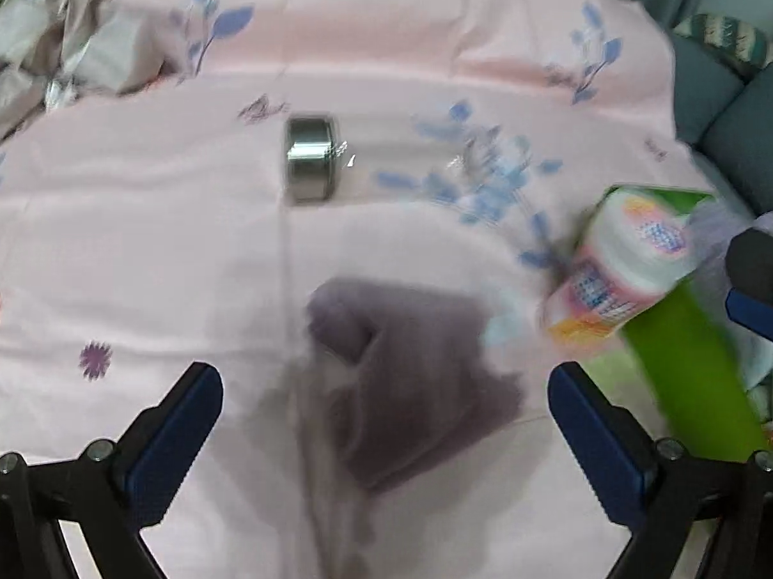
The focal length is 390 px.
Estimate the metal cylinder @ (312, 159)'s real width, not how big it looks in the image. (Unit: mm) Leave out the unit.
35
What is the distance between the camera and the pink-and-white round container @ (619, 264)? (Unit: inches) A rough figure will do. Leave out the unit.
7
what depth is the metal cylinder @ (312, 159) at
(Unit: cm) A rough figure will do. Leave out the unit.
26
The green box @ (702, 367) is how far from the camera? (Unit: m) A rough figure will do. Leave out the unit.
0.18
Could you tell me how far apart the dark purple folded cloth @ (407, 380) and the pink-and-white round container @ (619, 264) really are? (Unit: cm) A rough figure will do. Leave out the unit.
12
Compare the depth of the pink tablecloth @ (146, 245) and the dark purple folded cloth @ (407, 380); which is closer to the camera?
dark purple folded cloth
